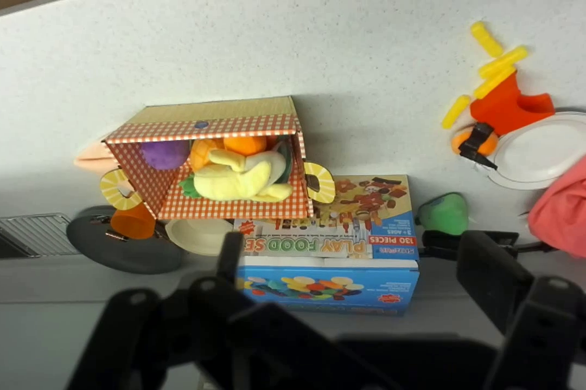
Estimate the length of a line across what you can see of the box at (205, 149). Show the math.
Real size ~ 18.1 cm
Edge pixels: (202, 103), (211, 217)
Apparent size = sqrt((211 - 202)**2 + (217 - 103)**2) = 114 px
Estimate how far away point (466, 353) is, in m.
0.090
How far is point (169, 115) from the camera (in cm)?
55.9
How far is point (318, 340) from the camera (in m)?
0.086
